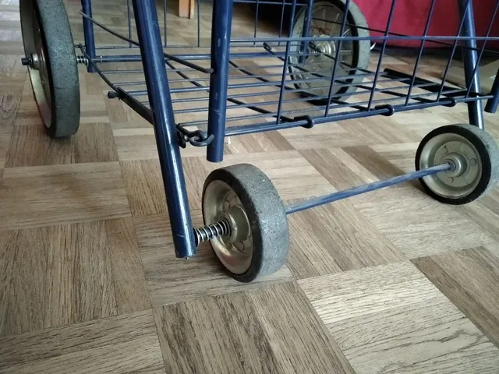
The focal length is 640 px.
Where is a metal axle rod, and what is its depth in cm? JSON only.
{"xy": [366, 188], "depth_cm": 67.1}
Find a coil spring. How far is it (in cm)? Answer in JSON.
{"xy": [212, 231], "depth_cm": 59.1}
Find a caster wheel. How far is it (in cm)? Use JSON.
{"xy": [246, 221], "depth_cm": 58.7}
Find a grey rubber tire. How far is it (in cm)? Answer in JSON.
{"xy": [259, 218], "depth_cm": 55.9}
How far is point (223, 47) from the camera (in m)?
0.521
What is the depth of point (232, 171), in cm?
58.6
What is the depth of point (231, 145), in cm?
93.4
